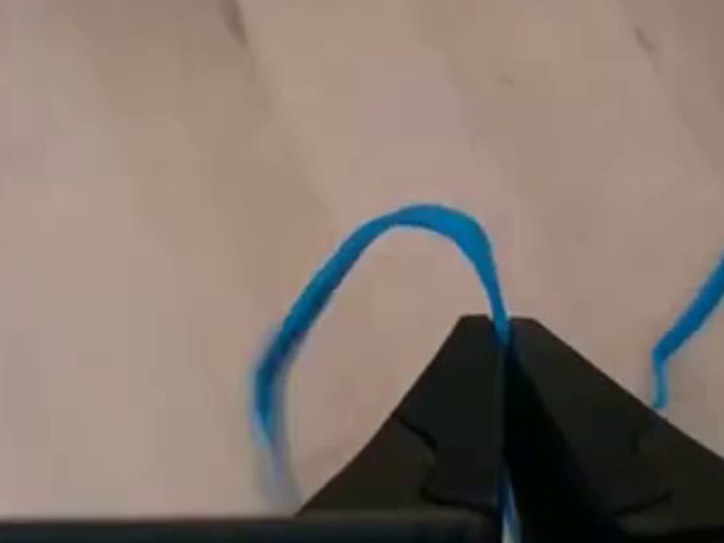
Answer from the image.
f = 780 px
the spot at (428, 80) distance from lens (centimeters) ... 21.1
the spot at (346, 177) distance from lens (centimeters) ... 21.2
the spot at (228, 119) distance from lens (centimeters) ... 22.2
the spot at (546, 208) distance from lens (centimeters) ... 19.9
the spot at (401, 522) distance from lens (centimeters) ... 3.6
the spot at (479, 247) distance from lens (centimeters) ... 20.1
